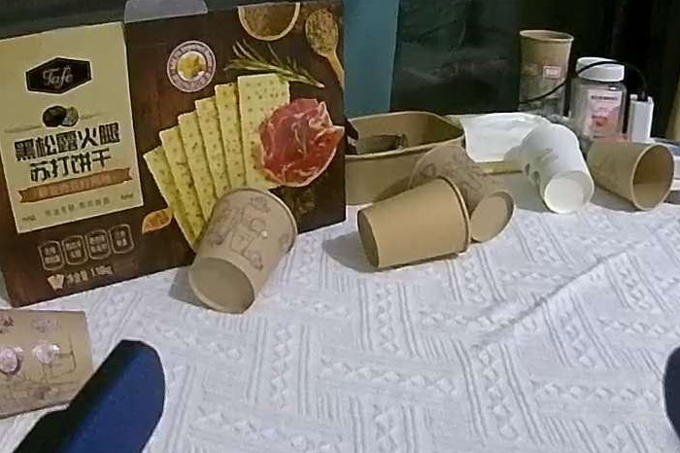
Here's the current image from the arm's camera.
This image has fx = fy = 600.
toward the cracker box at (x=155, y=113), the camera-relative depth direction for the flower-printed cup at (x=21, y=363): farther
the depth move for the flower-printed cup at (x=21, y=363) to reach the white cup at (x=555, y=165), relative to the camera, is farther
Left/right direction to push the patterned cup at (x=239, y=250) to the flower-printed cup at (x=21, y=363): left.
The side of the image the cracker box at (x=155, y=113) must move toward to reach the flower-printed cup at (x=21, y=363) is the left.
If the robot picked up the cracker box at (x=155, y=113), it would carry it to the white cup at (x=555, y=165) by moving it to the right in the frame.
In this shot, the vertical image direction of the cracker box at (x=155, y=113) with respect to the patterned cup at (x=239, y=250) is up.
